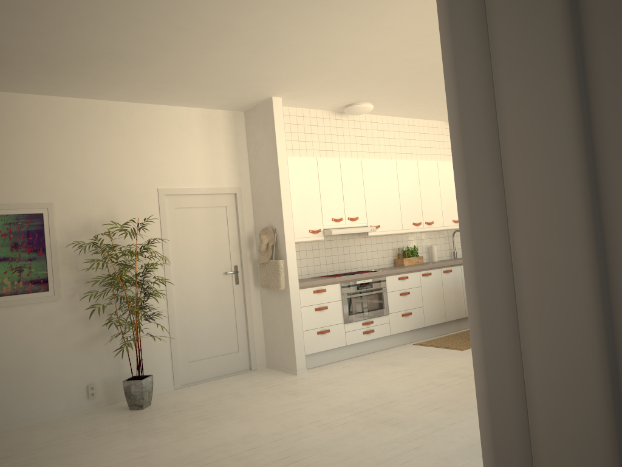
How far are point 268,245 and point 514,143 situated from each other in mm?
5260

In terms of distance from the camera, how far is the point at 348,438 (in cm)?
361

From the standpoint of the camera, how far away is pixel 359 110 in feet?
20.4

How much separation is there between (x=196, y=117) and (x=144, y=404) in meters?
2.94

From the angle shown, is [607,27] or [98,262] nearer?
[607,27]

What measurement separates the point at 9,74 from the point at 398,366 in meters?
4.41

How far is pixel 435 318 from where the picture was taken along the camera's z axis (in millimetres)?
6891

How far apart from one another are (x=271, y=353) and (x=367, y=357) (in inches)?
42.6

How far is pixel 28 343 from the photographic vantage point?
468 cm

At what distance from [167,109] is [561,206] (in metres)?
5.55

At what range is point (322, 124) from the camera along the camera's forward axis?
6.36 m

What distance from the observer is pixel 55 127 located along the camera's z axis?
195 inches

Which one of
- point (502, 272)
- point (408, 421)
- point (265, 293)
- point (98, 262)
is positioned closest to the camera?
point (502, 272)

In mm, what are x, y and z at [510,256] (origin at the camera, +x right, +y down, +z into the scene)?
(210, 29, 567)

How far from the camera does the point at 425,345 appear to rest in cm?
643

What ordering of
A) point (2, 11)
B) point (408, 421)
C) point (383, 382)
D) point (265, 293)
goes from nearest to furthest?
point (2, 11) → point (408, 421) → point (383, 382) → point (265, 293)

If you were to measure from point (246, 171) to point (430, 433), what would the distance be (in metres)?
3.56

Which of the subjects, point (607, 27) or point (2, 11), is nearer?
point (607, 27)

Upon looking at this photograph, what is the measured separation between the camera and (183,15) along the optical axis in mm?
3561

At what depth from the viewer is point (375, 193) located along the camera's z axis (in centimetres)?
676

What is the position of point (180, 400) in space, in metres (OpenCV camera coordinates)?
(-1.21, 1.58, 4.98)

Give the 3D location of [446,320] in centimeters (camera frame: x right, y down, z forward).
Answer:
(177, 119, 701)

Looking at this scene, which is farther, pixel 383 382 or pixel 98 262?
pixel 383 382
